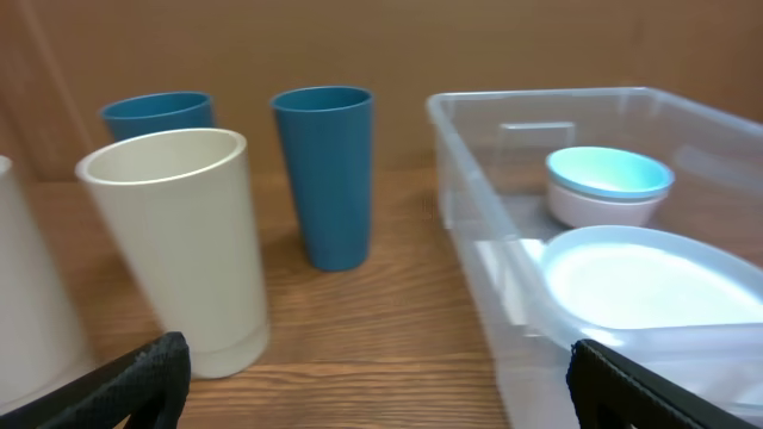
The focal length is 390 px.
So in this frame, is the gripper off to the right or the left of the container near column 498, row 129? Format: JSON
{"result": "left"}

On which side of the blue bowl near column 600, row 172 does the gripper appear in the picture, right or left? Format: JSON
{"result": "left"}

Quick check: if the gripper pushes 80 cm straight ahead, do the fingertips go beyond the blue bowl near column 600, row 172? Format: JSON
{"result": true}

